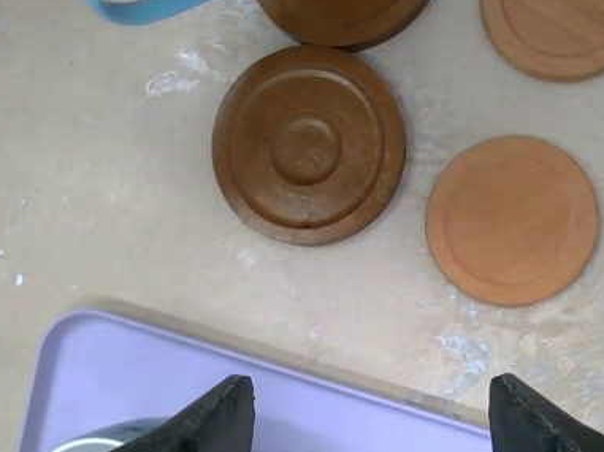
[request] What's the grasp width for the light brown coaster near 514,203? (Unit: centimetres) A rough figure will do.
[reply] About 9cm
